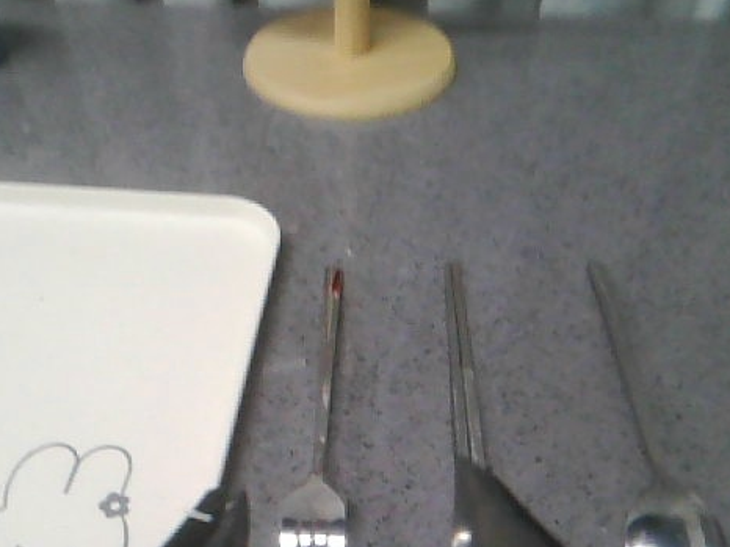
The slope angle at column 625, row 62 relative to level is 0°.
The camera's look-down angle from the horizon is 43°.
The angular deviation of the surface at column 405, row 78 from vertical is 87°.
